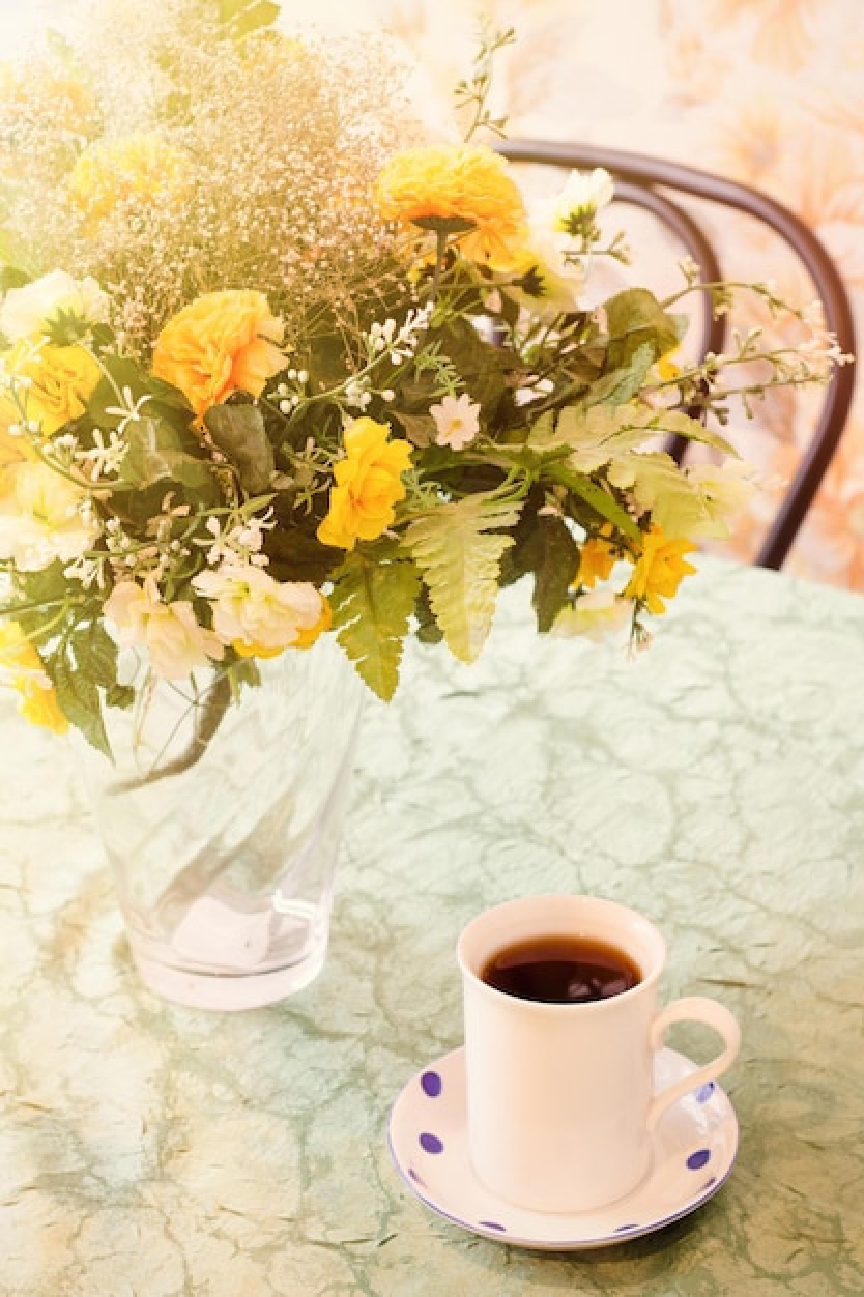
[request] How far are the green leaf at [463, 566] and the glass vase at [228, 827] from each other?
[reply] About 0.238 m
[request] How far are the white saucer at [521, 1227] and the vase base at [233, 949] from each other?
[reply] About 0.228 m
[request] How far are the wooden chair frame at [697, 243] and the white teacup at [570, 1057] from each other?
[reply] About 0.988 m
[request] How far are the spot at [119, 558] and the spot at [767, 253] from each other?
[reply] About 1.285 m
[request] How far are the spot at [848, 568] and the spot at [119, 597] from each other?
[reply] About 1.402 m
[request] Let me know the depth of the green leaf at [463, 566].
[reply] About 1.009 m
